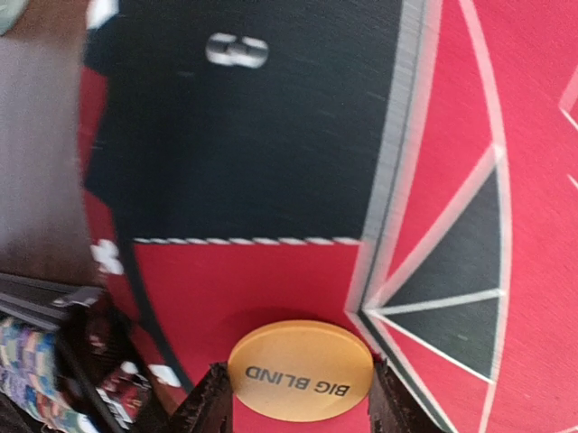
Input: Tell me: the spot at [131, 42] or the spot at [515, 39], which is nearer the camera?
Output: The spot at [515, 39].
Input: What is the Euclidean distance between the spot at [131, 42] and the spot at [515, 39]?
Output: About 11.1 cm.
Input: Give the depth of the spot at [366, 374] relative to the camera.
Output: About 8.6 cm.
Input: Identify whichever of the spot at [235, 306] and the spot at [185, 68] lies farther from the camera.
Output: The spot at [235, 306].
Input: How far is the spot at [474, 119] from where the picture was taken?
Output: About 6.4 cm.
Input: How far off is the spot at [474, 119] from the spot at [354, 223]?
Output: About 4.2 cm.
Input: Please compute the straight-line distance between the spot at [366, 374] and the spot at [235, 306].
Output: About 4.8 cm.
